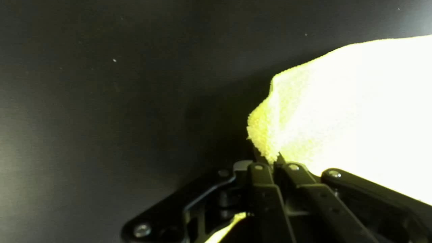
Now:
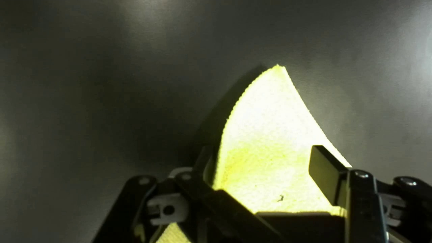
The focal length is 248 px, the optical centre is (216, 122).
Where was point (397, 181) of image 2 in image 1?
on the gripper
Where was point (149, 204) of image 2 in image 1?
on the gripper
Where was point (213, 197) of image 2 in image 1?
on the gripper
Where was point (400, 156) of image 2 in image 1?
out of view
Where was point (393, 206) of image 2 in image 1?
on the gripper
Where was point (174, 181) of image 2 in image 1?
on the gripper
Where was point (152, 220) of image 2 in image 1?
on the gripper
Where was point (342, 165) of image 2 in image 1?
on the gripper
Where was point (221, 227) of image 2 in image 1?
on the gripper
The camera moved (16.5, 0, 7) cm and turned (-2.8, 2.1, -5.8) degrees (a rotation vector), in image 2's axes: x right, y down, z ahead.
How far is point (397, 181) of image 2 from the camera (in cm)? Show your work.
In image 1: it moves with the camera, so can't triangulate
Depth ≈ 11.3 cm
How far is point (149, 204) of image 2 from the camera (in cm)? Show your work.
In image 1: it moves with the camera, so can't triangulate
Depth ≈ 10.3 cm
